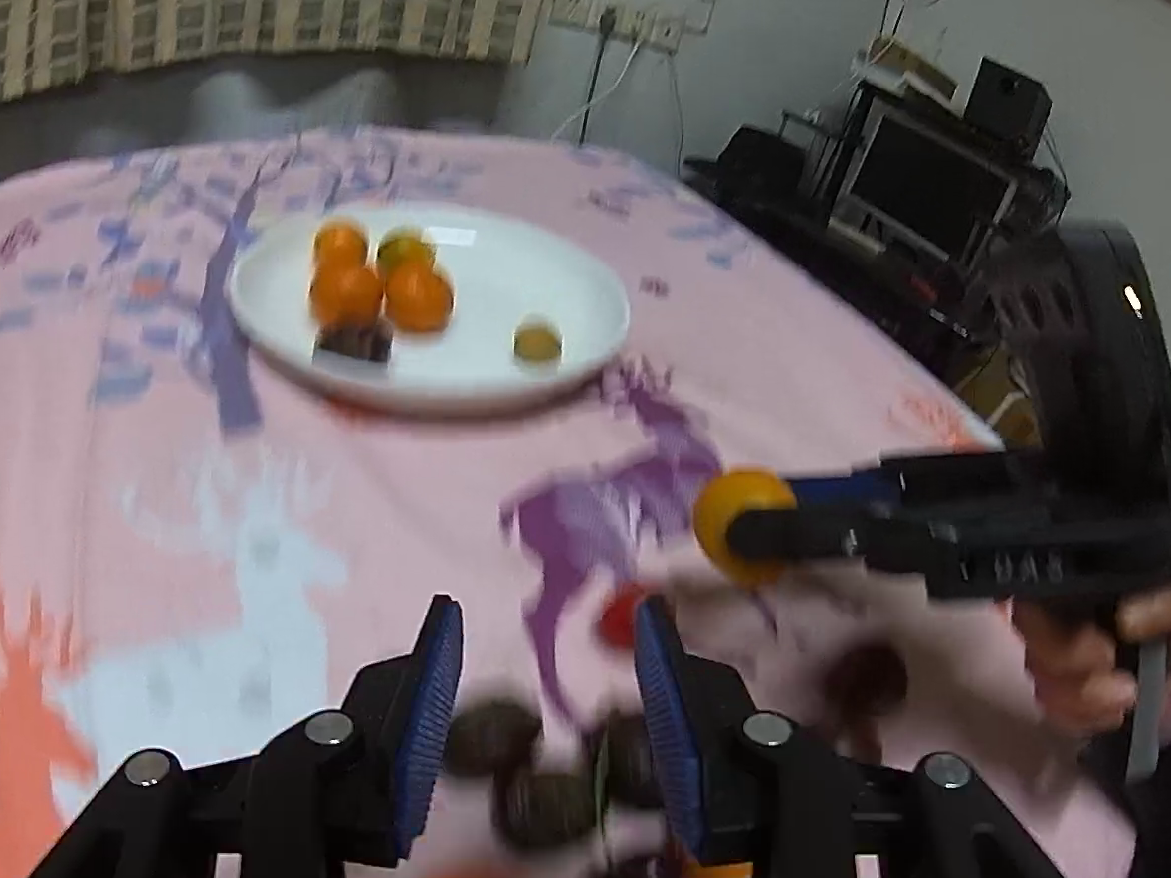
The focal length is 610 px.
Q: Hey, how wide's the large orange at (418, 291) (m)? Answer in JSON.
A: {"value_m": 0.040}
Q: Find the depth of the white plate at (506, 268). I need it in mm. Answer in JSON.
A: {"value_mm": 450}
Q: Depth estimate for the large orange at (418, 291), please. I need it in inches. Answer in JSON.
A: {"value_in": 13.6}
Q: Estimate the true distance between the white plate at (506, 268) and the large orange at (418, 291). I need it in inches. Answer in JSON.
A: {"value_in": 4.9}
